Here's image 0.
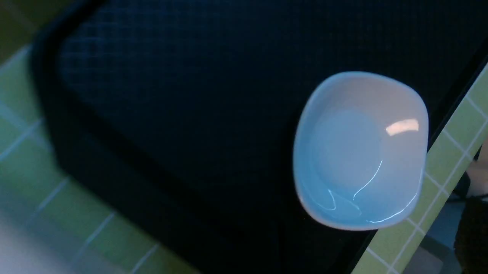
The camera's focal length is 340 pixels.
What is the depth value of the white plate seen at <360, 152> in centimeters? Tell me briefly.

About 31.3 centimeters from the camera.

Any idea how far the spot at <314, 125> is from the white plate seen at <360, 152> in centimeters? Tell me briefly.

~5.7 centimeters

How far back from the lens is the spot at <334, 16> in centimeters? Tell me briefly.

Maybe 30.6 centimeters.

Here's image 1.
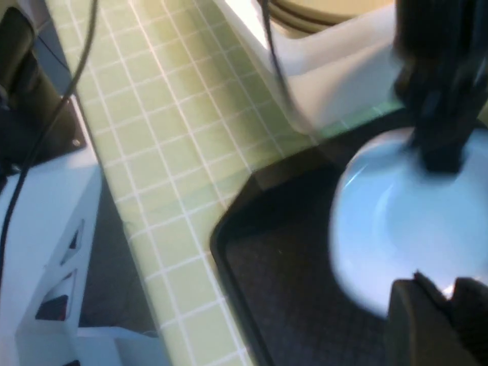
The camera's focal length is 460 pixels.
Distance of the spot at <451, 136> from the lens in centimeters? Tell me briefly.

30.5 centimeters, roughly.

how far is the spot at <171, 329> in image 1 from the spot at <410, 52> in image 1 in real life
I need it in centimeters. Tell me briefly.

Approximately 30.7 centimeters.

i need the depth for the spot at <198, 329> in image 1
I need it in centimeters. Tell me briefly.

Roughly 42.0 centimeters.

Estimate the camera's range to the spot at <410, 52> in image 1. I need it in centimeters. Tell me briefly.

27.5 centimeters, roughly.

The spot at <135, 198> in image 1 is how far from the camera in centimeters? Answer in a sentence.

It's roughly 49.7 centimeters from the lens.

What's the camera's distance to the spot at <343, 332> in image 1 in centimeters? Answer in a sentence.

It's 40.1 centimeters away.

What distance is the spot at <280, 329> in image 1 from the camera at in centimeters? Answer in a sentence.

I'd estimate 40.9 centimeters.

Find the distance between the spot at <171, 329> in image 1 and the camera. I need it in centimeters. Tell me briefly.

42.2 centimeters from the camera.

